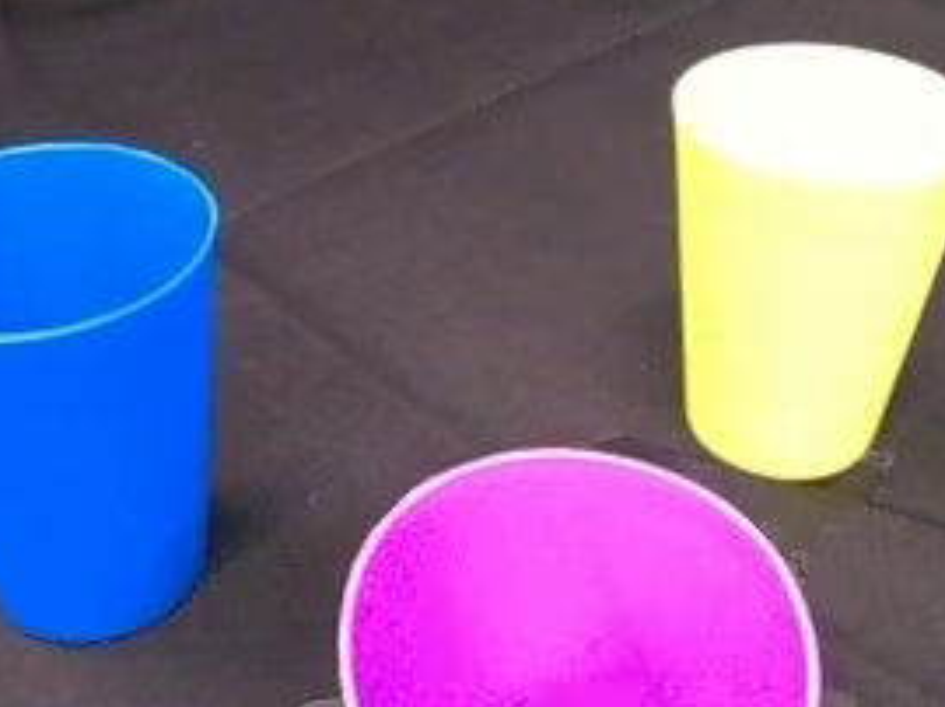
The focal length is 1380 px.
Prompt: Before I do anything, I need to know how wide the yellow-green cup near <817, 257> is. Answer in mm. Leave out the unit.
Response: 54

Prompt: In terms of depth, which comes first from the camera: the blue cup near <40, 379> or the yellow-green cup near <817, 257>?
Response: blue cup

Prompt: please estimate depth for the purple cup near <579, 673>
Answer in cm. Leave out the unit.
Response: 19.2

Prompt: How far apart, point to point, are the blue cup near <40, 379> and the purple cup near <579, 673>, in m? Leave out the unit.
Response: 0.097

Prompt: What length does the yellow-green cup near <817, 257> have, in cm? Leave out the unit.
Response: 9.7

